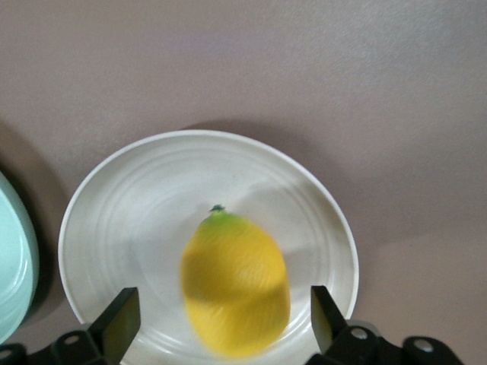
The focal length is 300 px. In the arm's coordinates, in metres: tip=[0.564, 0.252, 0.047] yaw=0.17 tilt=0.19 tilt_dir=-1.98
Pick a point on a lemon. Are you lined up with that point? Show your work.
Lemon: at (236, 283)
Spot straight below the gripper: (225, 290)
Gap right in the picture ≈ 0.007 m
Gap up in the picture ≈ 0.011 m
Picture right, in the arm's axes = (cos(yaw), sin(yaw)) = (cos(0.17), sin(0.17)) = (0.986, 0.169)
Picture up, in the arm's axes = (-sin(yaw), cos(yaw)) = (-0.169, 0.986)
Move = gap right * picture right + gap up * picture up = 0.007 * (0.986, 0.169) + 0.011 * (-0.169, 0.986) = (0.005, 0.012) m
New position = tip + move = (0.564, 0.252) + (0.005, 0.012) = (0.569, 0.264) m
Length of the move = sqrt(0.005^2 + 0.012^2) = 0.013 m
Lined up (within 0.02 m)? 0.013 < 0.02, so yes
